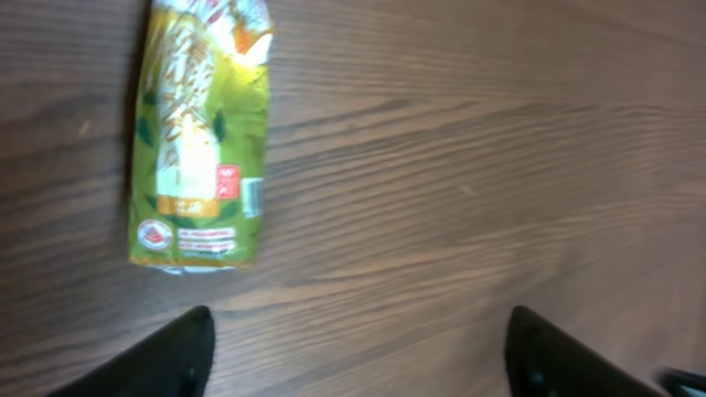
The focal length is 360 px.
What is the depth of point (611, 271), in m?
0.48
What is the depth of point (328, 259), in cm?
25.1
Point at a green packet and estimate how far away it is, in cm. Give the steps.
Pixel: (204, 89)
Opposite edges: (135, 130), (265, 139)
Apparent span = sqrt((265 - 135)^2 + (139 - 130)^2) = 130 px
True span: about 5.9 cm
Distance = focal length * true span / apparent span = 360 * 5.9 / 130 = 16.3 cm
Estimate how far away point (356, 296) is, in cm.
26.9
